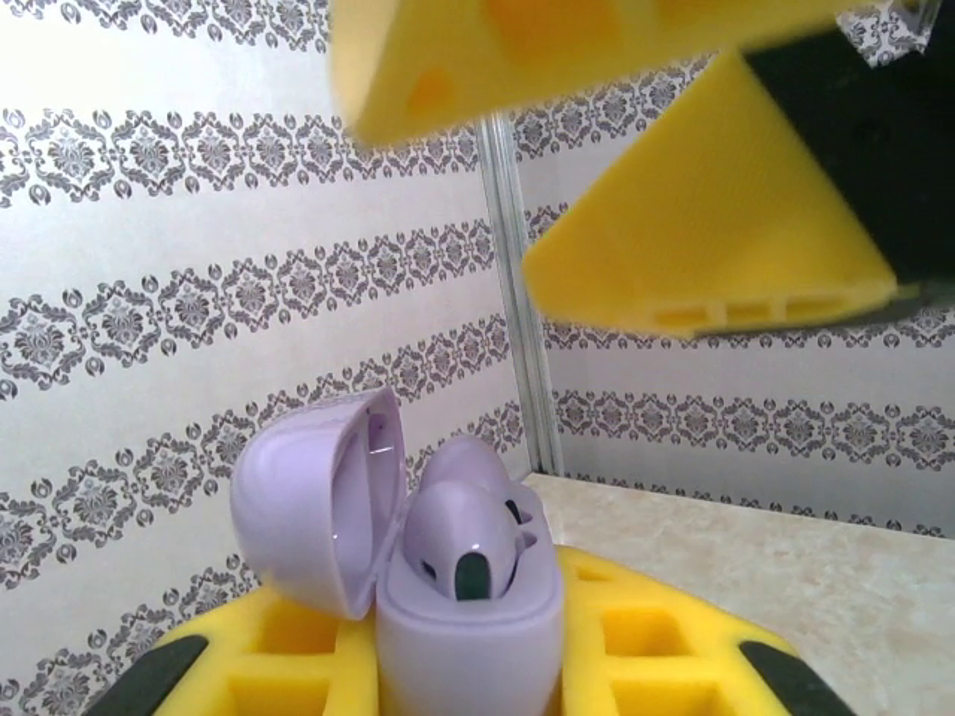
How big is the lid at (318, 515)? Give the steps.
True size: about 2.3 cm
Opposite edges: (318, 403), (318, 606)
Size in pixels = 606 - 403 = 203 px
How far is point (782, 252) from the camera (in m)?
0.100
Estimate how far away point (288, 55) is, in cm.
59.5
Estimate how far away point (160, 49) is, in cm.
50.2
